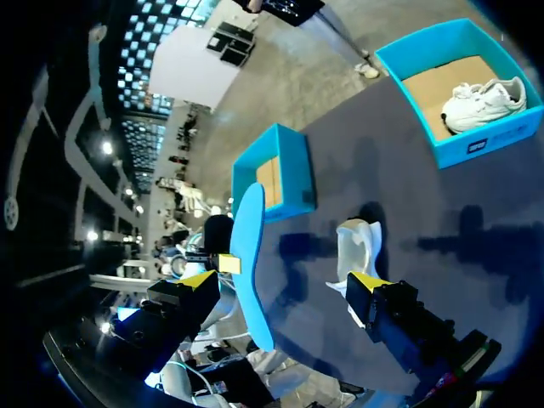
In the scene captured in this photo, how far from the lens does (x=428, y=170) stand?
0.313 m

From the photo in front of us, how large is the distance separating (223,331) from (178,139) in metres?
7.014

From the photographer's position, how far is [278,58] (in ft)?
8.028

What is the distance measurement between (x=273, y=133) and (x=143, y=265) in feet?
22.759

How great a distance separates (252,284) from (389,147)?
0.454 m

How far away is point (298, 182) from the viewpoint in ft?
1.868

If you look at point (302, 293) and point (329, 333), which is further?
point (302, 293)

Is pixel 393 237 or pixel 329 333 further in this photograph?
pixel 329 333

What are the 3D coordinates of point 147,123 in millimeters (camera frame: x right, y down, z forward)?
(-5359, -3363, 4926)

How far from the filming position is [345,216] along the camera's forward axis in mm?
502

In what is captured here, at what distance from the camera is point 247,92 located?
3.279 meters

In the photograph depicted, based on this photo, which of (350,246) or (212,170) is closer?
(350,246)

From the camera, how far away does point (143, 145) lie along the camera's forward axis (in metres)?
5.319

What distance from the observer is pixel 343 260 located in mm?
397

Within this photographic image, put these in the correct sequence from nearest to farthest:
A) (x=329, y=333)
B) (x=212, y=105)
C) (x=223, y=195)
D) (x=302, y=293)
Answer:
(x=329, y=333)
(x=302, y=293)
(x=223, y=195)
(x=212, y=105)

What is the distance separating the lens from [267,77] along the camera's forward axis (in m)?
2.657

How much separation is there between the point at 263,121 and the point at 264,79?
1.086m

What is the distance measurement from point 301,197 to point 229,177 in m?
3.096

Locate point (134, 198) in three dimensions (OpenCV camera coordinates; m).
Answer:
(-5.863, -0.416, 5.245)

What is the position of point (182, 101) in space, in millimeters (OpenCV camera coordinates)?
(-3765, -3998, 4991)

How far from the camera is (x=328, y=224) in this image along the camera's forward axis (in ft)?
1.797

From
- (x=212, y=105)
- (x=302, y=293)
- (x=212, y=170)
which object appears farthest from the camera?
(x=212, y=105)

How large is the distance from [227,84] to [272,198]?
5.524 metres
